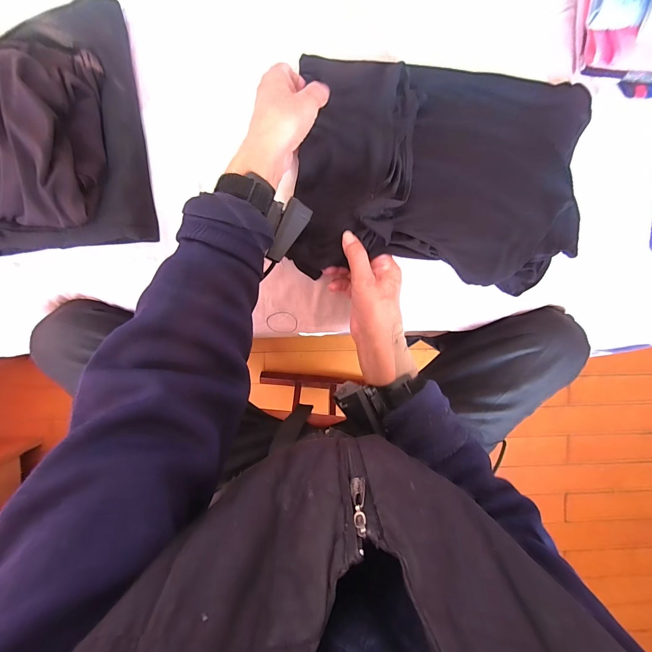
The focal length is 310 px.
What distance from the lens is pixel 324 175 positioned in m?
0.37

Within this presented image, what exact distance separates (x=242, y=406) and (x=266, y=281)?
0.593 feet

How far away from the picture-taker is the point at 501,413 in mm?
428

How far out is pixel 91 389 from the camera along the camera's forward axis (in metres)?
0.22

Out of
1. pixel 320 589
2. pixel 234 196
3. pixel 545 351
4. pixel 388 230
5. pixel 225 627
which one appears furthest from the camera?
pixel 545 351

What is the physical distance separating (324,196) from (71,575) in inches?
14.37

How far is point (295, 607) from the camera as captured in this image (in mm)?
162

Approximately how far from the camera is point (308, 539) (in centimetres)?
19.1

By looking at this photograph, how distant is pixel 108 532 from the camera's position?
0.16 meters

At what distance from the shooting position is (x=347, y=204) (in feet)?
1.20

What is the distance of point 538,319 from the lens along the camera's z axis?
0.43m

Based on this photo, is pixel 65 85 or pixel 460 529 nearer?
pixel 460 529

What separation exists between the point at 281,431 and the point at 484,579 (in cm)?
32.1

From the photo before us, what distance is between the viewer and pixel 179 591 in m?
0.14

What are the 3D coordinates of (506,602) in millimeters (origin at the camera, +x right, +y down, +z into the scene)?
(92, 141, 158)

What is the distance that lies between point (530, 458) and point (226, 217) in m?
1.15

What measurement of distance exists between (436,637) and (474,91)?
499 millimetres

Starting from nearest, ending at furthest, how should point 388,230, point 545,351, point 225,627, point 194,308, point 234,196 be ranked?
point 225,627
point 194,308
point 234,196
point 388,230
point 545,351

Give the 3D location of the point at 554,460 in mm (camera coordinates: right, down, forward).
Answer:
(694, 411, 945)

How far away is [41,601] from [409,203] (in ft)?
1.40

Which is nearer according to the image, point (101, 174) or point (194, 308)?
point (194, 308)

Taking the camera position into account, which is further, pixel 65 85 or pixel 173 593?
pixel 65 85

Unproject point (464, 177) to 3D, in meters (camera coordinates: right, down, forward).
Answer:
(0.174, -0.187, 0.390)
